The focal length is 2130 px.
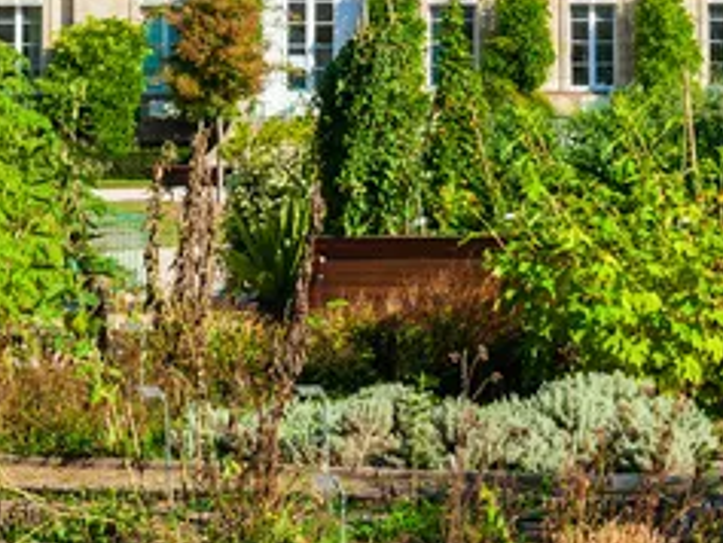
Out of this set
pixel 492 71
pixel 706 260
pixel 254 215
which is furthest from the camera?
pixel 492 71

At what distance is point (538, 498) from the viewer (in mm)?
8757

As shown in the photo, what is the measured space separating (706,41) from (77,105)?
22783mm

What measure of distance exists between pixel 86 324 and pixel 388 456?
112 inches

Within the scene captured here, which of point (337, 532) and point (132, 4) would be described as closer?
point (337, 532)

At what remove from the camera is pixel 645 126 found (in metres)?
13.8

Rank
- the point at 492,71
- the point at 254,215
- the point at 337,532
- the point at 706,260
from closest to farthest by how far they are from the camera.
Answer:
the point at 337,532, the point at 706,260, the point at 254,215, the point at 492,71

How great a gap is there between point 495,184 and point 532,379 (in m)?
2.55

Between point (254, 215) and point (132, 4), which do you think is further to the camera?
point (132, 4)

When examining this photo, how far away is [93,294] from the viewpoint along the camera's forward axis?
41.9 feet

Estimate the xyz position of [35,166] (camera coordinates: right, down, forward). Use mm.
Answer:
(-1834, -604, 12418)

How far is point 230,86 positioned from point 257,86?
52 cm

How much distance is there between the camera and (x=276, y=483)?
7418 millimetres

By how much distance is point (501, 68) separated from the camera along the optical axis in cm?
3422

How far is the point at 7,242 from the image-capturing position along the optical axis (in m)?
11.0

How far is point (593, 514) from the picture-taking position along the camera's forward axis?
21.3ft

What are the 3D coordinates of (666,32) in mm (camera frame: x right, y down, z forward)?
(4943, -3889, 34373)

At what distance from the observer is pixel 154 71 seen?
113 feet

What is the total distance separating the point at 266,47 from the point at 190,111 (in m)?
1.82

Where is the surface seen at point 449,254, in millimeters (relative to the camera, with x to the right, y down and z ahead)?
(539, -101, 13075)

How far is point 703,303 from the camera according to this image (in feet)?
33.8

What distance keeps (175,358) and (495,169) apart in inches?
185
